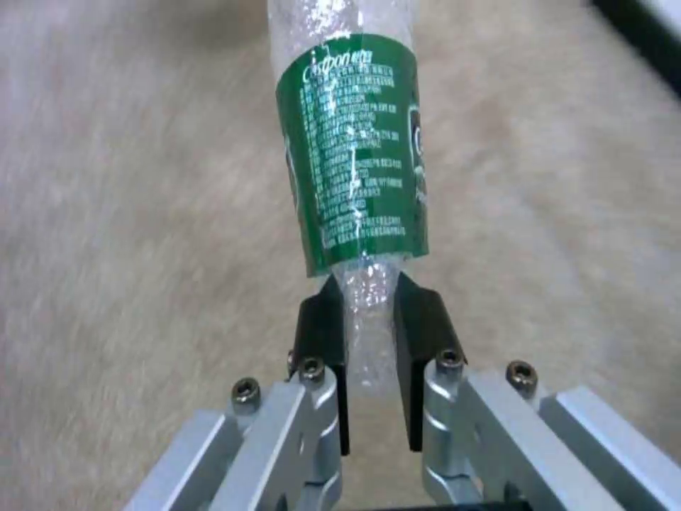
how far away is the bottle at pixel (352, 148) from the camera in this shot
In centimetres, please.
11.5
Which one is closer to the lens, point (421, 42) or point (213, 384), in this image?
point (213, 384)
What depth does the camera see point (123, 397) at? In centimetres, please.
27.1
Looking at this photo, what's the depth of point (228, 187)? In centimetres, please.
35.0
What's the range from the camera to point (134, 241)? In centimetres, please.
31.5
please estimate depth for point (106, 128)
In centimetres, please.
35.0
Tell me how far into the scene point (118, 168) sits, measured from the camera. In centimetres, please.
33.8
